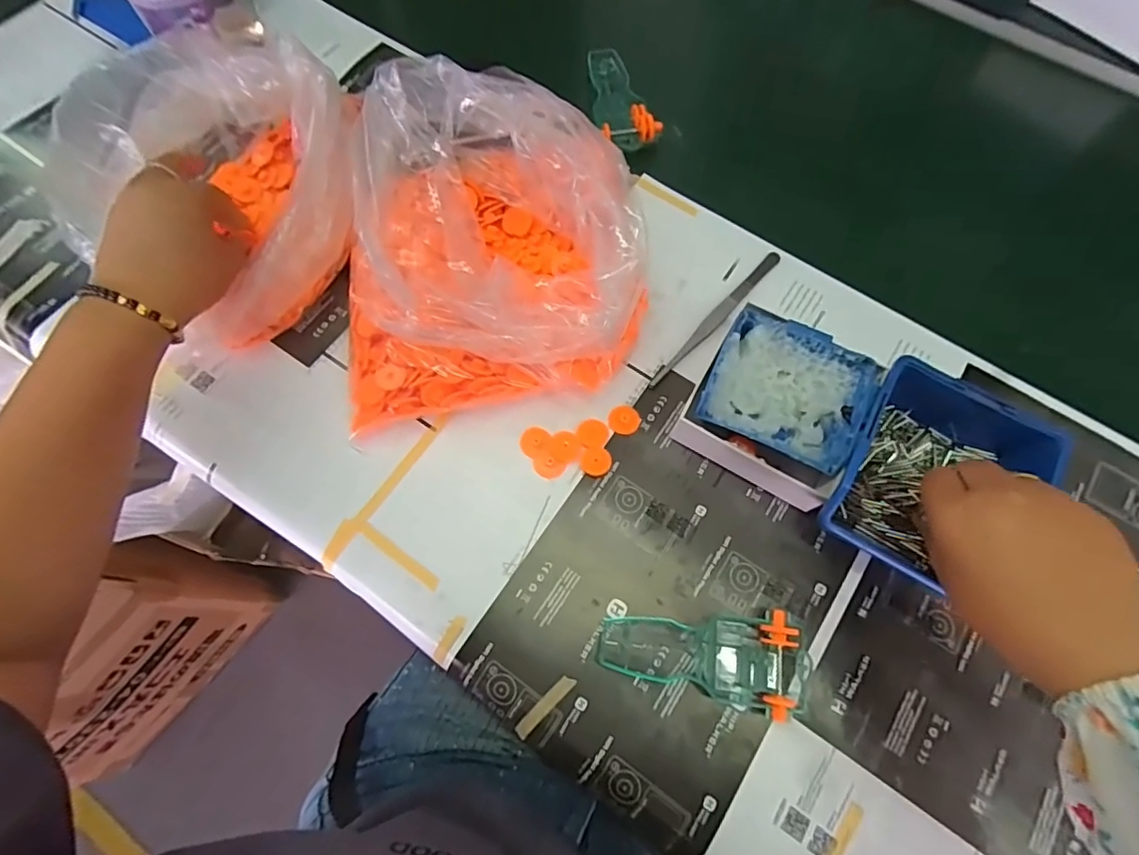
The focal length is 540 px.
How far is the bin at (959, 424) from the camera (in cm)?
34.2
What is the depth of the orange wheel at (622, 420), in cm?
38.9
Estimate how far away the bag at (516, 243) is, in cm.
38.5
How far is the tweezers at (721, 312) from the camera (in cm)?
41.3
